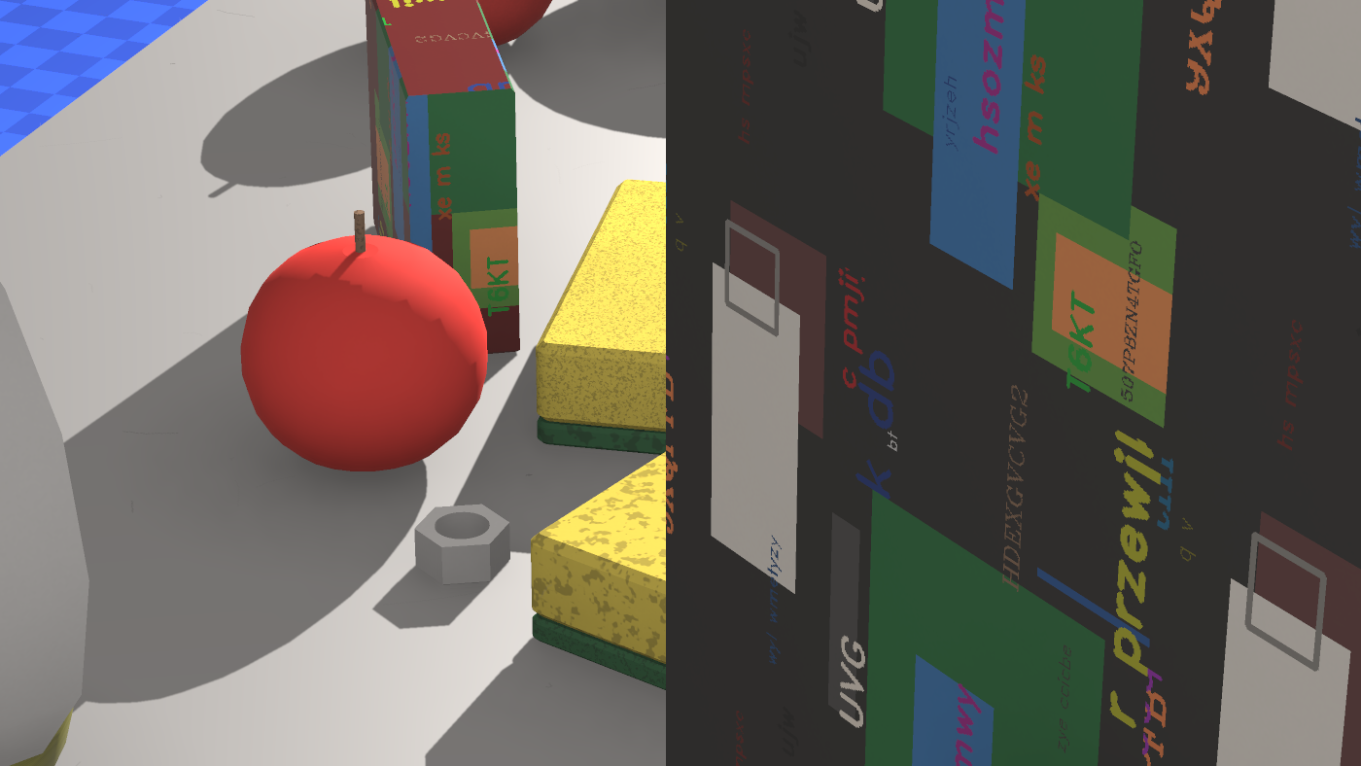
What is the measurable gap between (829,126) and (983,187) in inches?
1.53

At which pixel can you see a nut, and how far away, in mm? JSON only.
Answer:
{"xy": [462, 544], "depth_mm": 895}

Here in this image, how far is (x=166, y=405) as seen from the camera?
3.212 feet

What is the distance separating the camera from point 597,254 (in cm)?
99.4

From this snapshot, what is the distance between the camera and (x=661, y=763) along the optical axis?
0.832 meters

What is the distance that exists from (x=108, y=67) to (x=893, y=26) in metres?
2.715

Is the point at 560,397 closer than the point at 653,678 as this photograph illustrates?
No

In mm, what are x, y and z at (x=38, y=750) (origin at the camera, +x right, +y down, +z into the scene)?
(-97, 56, 588)

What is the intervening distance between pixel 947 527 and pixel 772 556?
0.179ft

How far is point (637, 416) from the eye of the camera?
95.1 centimetres

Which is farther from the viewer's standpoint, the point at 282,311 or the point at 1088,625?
the point at 282,311

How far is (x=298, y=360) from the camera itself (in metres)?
0.917

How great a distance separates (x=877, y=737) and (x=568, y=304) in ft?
1.076

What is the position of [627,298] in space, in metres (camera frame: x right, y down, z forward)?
(-0.013, -0.021, 0.971)

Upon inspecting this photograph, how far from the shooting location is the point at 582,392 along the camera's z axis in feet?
3.120

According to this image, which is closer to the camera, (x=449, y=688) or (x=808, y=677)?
(x=808, y=677)

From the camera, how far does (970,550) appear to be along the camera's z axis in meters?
0.618

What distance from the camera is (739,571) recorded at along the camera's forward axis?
2.228ft
